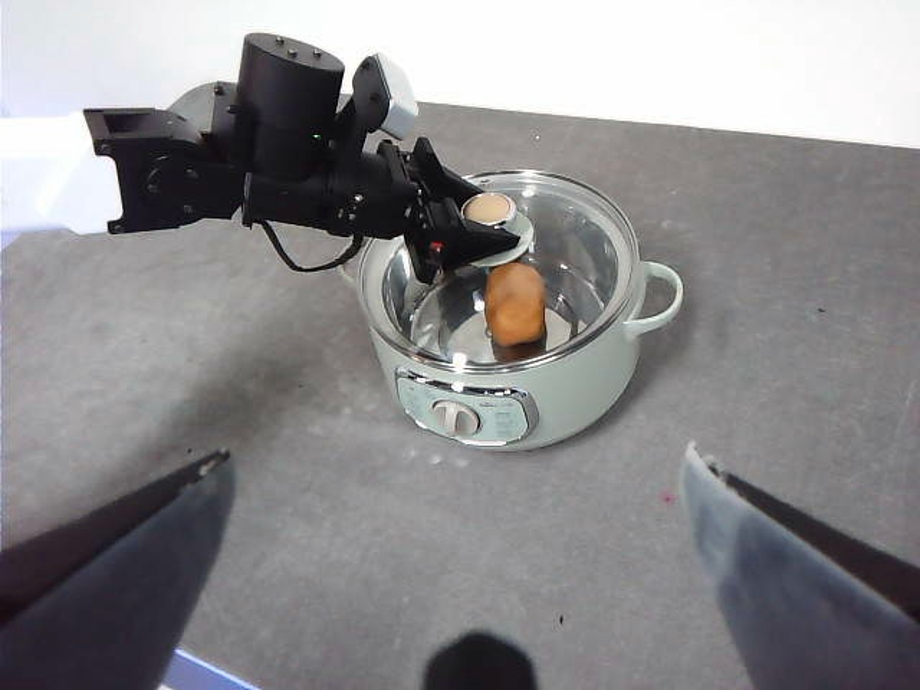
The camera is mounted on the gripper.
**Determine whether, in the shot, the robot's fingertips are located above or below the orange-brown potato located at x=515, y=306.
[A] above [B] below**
[B] below

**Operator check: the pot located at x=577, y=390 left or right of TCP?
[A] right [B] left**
[A] right

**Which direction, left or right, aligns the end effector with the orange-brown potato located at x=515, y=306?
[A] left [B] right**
[B] right

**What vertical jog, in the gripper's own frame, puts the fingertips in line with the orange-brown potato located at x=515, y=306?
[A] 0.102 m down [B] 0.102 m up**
[A] 0.102 m down

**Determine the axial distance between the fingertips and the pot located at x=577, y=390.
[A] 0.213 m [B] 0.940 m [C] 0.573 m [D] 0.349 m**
[D] 0.349 m

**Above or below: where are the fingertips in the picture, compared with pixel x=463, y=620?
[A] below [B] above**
[B] above

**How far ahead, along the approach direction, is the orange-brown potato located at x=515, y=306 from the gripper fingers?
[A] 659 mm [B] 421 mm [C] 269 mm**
[B] 421 mm

